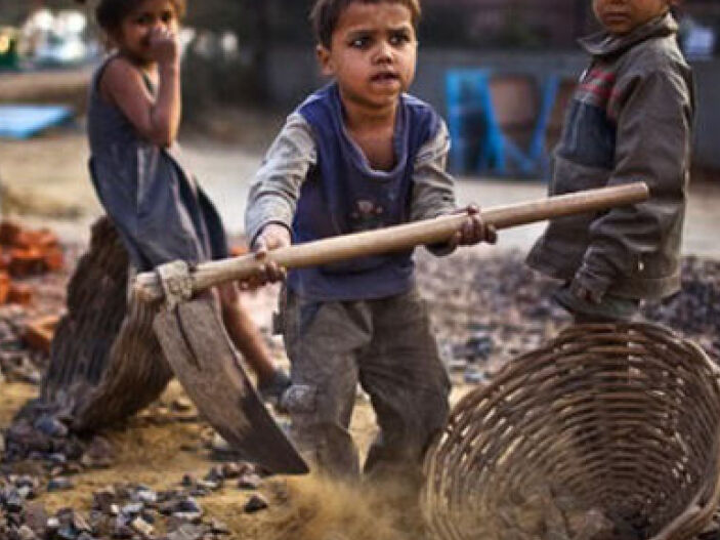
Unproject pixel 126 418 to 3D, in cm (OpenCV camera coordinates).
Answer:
(-94, 60, 390)

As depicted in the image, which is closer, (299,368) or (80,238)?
(299,368)

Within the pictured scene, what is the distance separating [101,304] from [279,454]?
6.17 ft

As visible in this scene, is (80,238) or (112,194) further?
(80,238)

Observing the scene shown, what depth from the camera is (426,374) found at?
308 cm

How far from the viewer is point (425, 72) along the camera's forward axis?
16.2 m

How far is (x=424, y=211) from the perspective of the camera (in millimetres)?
2888

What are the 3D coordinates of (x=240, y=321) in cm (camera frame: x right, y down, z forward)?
(-52, 22, 422)

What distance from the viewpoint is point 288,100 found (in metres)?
20.8

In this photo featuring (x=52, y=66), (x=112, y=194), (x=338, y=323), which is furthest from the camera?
(x=52, y=66)

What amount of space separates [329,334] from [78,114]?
16.6 m

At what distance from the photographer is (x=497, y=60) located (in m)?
15.7

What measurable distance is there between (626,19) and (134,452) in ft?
7.59

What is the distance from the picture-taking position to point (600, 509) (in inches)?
121

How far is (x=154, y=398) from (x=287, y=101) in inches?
686

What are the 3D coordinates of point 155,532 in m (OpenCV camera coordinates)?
(-0.61, 0.79, 2.93)

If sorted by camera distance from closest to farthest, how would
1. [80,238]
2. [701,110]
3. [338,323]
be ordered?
[338,323]
[80,238]
[701,110]

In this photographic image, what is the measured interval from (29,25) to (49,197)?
133 ft

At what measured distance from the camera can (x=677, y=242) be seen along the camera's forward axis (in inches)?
121

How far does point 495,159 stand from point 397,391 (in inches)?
438

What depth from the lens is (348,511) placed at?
9.49ft

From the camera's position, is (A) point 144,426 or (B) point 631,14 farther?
(A) point 144,426

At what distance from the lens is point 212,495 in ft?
10.8
